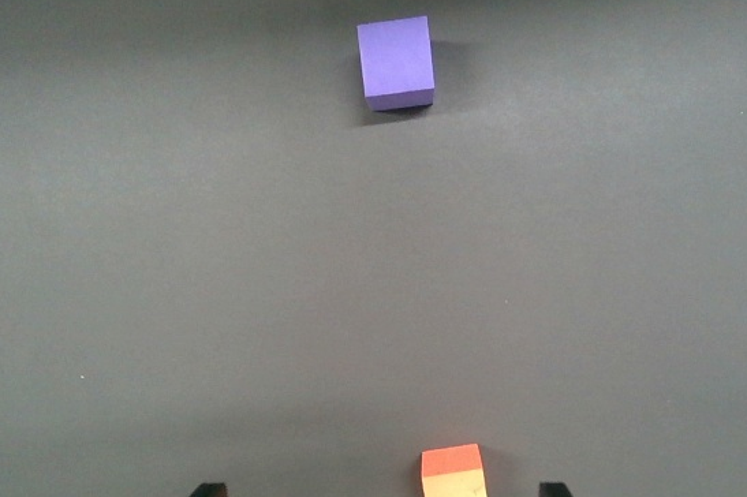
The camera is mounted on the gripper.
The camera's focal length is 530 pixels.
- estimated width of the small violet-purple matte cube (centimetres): 5.9
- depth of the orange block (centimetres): 50.9
